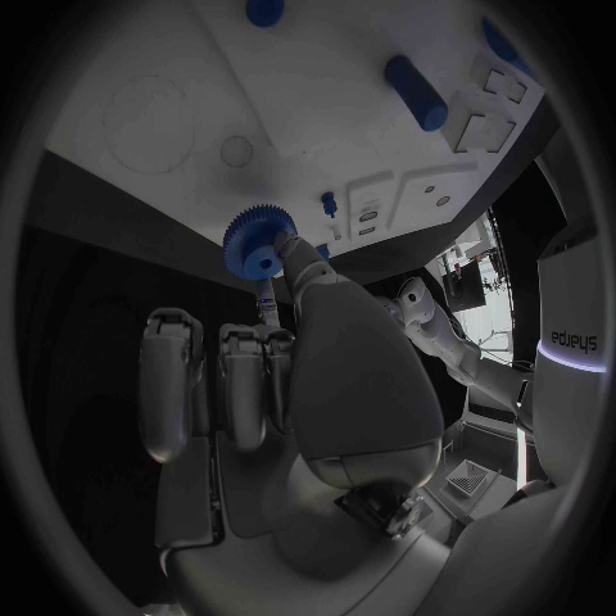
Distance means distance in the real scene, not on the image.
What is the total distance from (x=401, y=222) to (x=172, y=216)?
30.6 cm

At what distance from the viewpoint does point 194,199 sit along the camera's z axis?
0.12 meters

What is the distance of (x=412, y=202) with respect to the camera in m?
0.19

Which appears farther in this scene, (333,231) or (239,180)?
(333,231)

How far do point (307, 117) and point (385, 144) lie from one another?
0.08 meters

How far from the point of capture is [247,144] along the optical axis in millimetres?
97

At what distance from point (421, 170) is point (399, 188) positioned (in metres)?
0.03

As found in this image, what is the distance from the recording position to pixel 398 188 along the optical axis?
166mm

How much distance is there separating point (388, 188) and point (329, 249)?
14.6cm

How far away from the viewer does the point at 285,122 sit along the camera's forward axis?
0.275ft

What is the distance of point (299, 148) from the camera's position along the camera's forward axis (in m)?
0.11

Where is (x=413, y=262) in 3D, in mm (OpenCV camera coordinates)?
(380, -125, 511)

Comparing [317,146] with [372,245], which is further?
[372,245]

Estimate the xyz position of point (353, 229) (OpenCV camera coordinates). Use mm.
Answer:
(72, -90, 230)

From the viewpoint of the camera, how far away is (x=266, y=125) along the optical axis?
8.0 centimetres

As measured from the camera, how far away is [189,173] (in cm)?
10.0

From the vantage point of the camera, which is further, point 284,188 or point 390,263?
point 390,263
